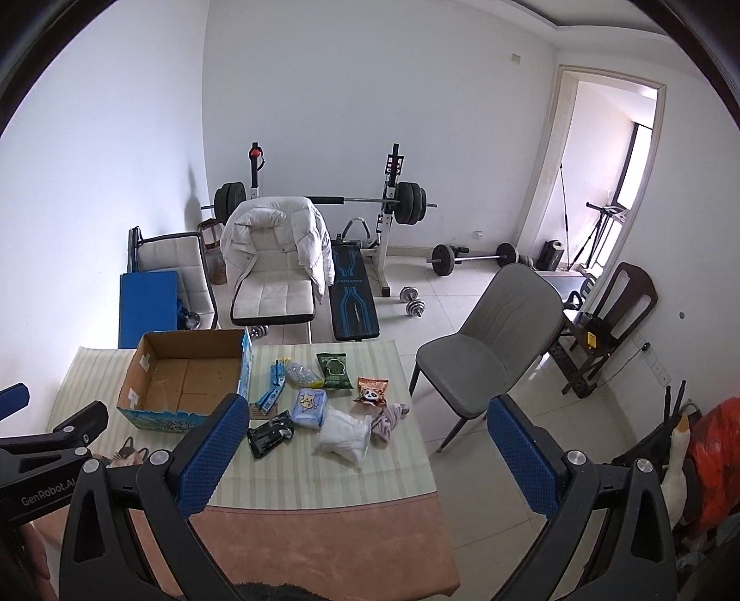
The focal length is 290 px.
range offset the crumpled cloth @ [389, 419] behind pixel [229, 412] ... 61.0 cm
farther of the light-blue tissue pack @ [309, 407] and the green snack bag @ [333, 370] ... The green snack bag
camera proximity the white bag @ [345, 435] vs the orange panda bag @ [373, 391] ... The white bag
